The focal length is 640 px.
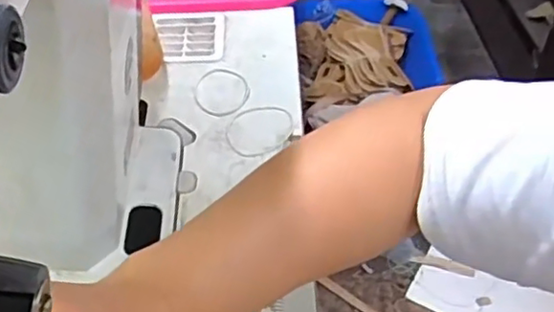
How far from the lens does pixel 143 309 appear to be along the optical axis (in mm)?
268

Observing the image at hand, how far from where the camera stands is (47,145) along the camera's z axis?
0.392 m

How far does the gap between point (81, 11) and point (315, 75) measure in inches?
48.10

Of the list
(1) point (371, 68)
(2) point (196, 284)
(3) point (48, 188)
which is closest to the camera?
(2) point (196, 284)

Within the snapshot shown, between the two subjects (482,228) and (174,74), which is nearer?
(482,228)

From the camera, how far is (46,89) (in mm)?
361

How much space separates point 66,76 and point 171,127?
0.778ft

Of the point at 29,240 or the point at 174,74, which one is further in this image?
the point at 174,74

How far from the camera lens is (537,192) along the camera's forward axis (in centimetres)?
29.6

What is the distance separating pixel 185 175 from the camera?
553mm

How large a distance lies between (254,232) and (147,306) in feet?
0.229

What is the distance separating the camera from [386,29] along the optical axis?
1.489 meters

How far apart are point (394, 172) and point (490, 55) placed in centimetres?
139.8

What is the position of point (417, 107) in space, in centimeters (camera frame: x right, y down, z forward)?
(7.8, -2.7, 36.7)

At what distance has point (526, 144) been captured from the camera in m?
0.304

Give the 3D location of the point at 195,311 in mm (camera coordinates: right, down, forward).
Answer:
(-38, 72, 292)

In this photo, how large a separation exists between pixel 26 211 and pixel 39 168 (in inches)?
1.64

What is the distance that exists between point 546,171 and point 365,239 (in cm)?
9.4

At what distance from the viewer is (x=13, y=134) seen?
383 mm

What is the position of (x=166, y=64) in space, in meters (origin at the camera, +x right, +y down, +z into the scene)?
(-0.115, -0.095, 0.651)

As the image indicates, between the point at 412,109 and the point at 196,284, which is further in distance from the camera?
the point at 412,109

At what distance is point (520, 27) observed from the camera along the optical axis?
5.181ft

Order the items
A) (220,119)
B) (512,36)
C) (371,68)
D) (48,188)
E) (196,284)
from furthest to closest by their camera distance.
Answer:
1. (512,36)
2. (371,68)
3. (220,119)
4. (48,188)
5. (196,284)
